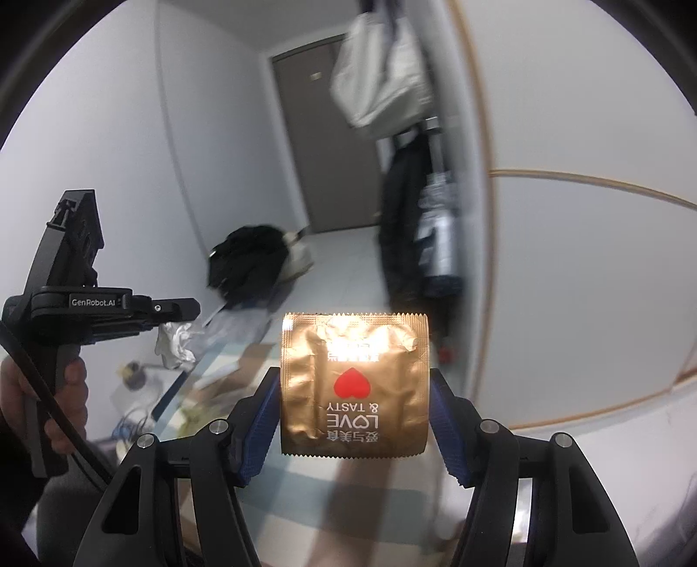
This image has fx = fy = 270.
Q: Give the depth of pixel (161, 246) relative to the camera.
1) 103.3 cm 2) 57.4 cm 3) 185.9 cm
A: 1) 103.3 cm
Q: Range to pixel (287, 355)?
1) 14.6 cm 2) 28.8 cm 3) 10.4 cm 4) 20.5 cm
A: 3) 10.4 cm
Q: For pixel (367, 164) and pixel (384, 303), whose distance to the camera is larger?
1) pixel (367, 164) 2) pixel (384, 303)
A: 1) pixel (367, 164)
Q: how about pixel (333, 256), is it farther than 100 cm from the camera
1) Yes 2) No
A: 1) Yes
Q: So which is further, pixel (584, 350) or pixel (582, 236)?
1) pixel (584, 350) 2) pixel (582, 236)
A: 1) pixel (584, 350)
